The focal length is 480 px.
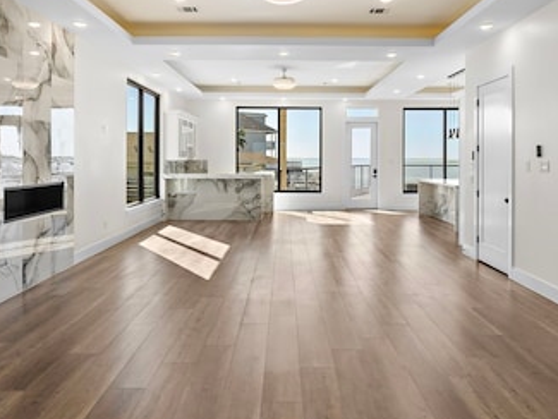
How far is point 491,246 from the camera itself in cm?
557

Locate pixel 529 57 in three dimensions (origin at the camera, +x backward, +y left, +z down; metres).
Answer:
(-4.52, -2.47, -1.50)

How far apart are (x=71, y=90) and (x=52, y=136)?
0.68m

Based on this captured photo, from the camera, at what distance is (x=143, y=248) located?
21.7ft

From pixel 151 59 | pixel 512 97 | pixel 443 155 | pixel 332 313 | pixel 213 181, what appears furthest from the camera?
pixel 443 155

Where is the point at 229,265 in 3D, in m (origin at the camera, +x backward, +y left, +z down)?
(-5.62, 0.57, 0.60)

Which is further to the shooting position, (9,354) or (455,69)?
(455,69)

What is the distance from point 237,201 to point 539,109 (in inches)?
235

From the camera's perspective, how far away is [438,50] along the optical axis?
19.3ft

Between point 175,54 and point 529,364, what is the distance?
17.3 feet

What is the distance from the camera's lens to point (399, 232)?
8057 millimetres

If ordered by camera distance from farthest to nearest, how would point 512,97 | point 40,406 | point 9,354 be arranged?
point 512,97 → point 9,354 → point 40,406

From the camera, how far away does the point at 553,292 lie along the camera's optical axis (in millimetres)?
4292

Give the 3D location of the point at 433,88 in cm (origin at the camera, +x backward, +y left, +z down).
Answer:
(-1085, -361, -286)

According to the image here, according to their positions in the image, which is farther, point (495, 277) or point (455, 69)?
point (455, 69)

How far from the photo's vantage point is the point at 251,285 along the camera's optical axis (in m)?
4.74

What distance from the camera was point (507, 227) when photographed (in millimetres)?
5161

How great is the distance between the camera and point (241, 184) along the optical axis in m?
9.32

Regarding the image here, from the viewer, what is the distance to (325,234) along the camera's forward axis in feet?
25.8

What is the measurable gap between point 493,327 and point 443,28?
3.67 meters

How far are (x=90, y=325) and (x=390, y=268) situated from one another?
318cm

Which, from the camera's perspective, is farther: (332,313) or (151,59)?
(151,59)

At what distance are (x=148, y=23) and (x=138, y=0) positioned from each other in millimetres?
814
